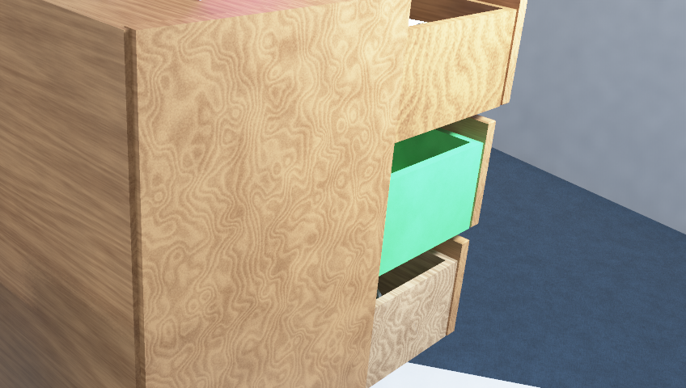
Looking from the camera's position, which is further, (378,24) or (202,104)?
(378,24)

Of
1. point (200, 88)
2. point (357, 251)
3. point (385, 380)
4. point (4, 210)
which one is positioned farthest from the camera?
point (385, 380)

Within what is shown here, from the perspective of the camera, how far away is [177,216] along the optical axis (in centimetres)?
42.5

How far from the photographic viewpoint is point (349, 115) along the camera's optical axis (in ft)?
1.67

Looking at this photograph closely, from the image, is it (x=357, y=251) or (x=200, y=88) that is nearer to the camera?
(x=200, y=88)

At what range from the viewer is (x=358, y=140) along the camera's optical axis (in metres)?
0.53

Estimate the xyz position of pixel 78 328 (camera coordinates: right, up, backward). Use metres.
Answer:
(-0.162, -0.083, -0.482)

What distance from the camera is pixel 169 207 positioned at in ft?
1.37

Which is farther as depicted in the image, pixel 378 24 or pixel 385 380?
pixel 385 380

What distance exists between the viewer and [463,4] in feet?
2.23

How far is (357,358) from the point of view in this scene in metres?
0.62

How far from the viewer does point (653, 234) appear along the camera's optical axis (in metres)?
3.16

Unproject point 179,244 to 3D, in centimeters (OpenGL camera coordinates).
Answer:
(-9.0, -2.8, -43.3)

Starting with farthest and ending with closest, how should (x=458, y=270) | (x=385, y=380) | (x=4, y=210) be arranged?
(x=385, y=380)
(x=458, y=270)
(x=4, y=210)

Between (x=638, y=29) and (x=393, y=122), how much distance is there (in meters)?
2.93

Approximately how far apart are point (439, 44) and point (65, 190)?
0.958 ft

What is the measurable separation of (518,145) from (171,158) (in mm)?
3507

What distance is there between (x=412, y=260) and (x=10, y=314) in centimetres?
36.7

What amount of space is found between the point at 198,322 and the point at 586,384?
1980mm

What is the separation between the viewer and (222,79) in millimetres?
416

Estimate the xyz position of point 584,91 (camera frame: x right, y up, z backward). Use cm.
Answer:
(105.5, 44.7, -342.8)

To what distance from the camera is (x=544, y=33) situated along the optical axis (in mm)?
3532

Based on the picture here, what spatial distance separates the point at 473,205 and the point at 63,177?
0.39m
